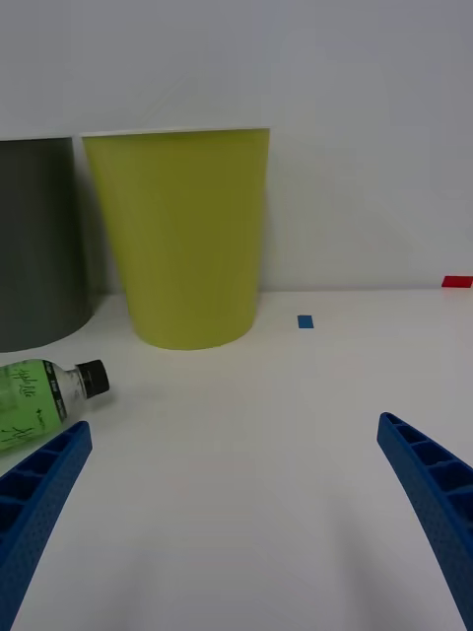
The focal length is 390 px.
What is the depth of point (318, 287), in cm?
59.7
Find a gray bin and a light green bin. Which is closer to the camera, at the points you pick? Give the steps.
Gray bin: at (38, 243), depth ~ 42.0 cm
Light green bin: at (181, 234), depth ~ 37.4 cm
Depths: 37.4 < 42.0
Closer: light green bin
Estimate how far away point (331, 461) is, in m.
0.29
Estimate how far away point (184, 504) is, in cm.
26.4
